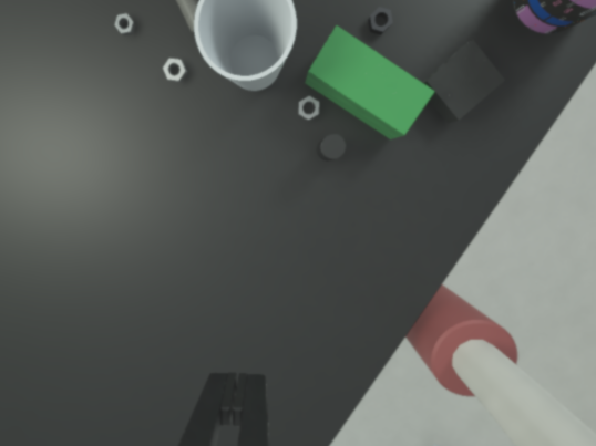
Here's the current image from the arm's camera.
> Along the gripper's pointing direction, how far is the fingertip plane from the nut at (314,103)? Roughly is fine.
The nut at (314,103): 30 cm.
> Along the gripper's pointing direction, how far is the fingertip plane from the cup at (246,30)? Roughly is fine.
The cup at (246,30): 30 cm.
> Along the gripper's pointing direction, how far is the fingertip plane from the block at (368,84)? Roughly is fine.
The block at (368,84): 26 cm.
> Along the gripper's pointing direction, how far is the fingertip plane from the nut at (171,65)? Roughly is fine.
The nut at (171,65): 31 cm.
> Along the gripper's pointing direction, how far is the fingertip plane from the marker at (185,0)? Roughly is fine.
The marker at (185,0): 30 cm.
> Along the gripper's pointing direction, how far is the fingertip plane from the nut at (121,21)? Roughly is fine.
The nut at (121,21): 31 cm.
